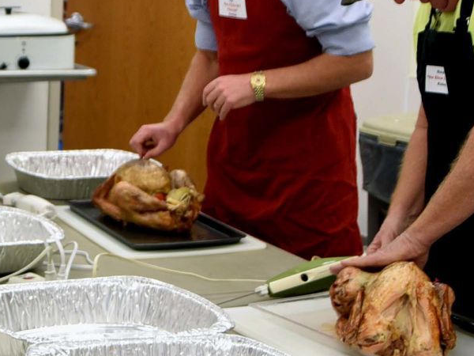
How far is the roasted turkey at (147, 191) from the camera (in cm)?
248.8
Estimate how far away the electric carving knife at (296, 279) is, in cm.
199.5
